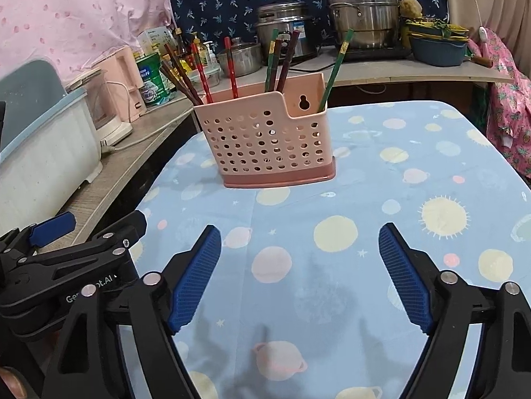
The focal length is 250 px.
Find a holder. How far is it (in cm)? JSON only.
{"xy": [266, 139], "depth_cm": 33.1}
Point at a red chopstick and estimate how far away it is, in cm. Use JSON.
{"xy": [233, 80], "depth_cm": 34.9}
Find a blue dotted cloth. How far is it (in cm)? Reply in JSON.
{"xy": [301, 323], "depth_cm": 19.6}
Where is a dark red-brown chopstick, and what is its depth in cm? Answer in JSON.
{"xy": [295, 34], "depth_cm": 25.0}
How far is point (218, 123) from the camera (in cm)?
32.7
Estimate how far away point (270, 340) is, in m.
0.185
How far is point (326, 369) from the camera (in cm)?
15.4
